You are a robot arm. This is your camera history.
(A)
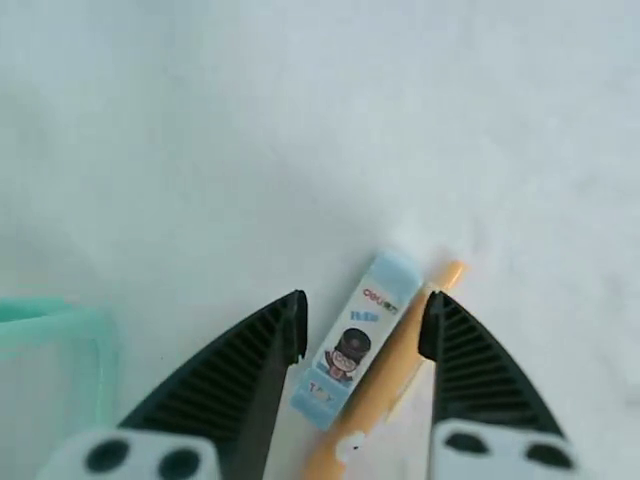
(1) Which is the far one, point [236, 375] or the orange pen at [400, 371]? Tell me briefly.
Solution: My answer is the orange pen at [400, 371].
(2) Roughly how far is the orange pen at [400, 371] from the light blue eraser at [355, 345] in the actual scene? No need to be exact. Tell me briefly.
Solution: Roughly 2 cm in a straight line.
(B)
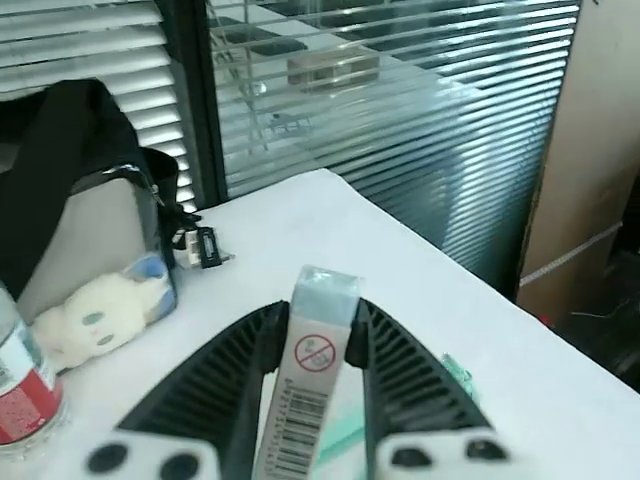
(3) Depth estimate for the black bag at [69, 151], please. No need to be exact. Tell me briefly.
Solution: The depth is 33 cm.
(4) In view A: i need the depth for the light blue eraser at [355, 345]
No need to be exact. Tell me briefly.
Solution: The depth is 16 cm.
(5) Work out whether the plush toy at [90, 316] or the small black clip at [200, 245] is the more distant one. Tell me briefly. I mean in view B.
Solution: The small black clip lies farther out.
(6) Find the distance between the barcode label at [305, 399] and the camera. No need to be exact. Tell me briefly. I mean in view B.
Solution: 13 cm from the camera.
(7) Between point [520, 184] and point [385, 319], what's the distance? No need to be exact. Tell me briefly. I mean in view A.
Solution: Somewhere around 6 cm.
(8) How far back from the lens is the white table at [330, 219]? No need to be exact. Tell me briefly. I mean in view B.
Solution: The depth is 57 cm.
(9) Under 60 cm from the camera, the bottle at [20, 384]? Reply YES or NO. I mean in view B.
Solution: YES
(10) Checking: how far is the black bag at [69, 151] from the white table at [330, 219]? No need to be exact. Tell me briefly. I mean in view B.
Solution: Straight line: 31 cm.
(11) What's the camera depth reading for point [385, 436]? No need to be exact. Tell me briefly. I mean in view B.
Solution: Looks like 8 cm.
